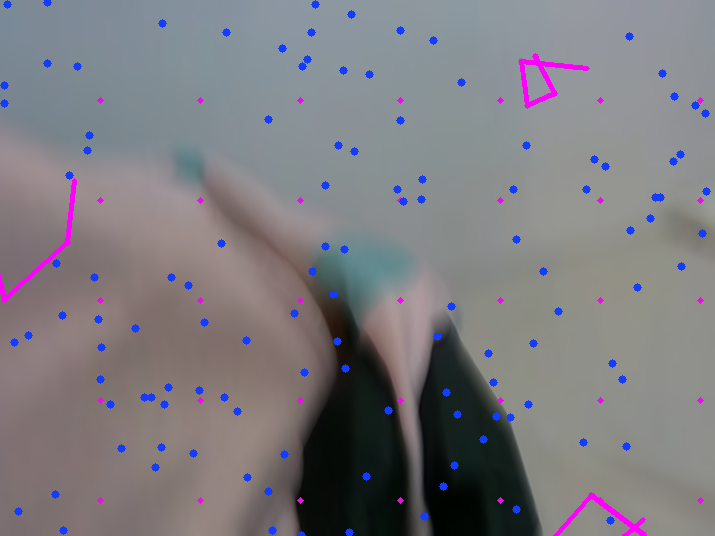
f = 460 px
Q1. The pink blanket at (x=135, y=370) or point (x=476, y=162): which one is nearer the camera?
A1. pink blanket at (x=135, y=370)

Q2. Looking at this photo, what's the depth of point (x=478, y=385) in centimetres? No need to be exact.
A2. 7

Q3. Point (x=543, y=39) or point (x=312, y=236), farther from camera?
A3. point (x=543, y=39)

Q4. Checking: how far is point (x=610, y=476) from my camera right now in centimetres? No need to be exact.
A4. 54

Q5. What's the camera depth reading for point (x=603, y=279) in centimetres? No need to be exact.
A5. 90

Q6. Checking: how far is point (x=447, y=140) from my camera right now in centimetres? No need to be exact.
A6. 84

